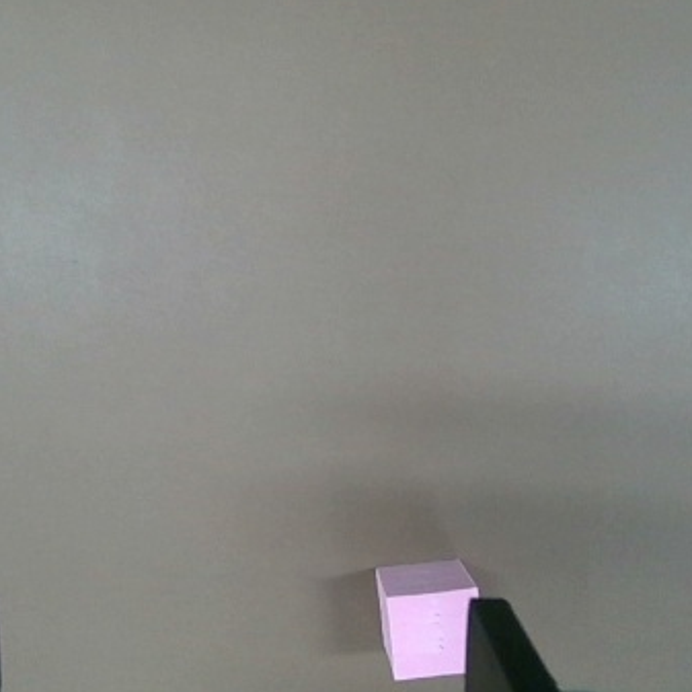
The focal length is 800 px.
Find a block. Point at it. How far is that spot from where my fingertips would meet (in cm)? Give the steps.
Where the fingertips would meet: at (231, 644), depth ≈ 16.4 cm
Block: at (424, 596), depth ≈ 53.7 cm
Ahead = object depth − fingertip depth = 53.7 − 16.4 = 37.3 cm
Right of the fingertips ≈ 10.7 cm
Down from the fingertips ≈ 10.9 cm
Distance = √(ahead² + right² + down²) = √(37.3² + 10.7² + 10.9²) = 40.3 cm
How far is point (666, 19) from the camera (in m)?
0.58
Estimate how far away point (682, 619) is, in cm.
60.4
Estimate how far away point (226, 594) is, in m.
0.59
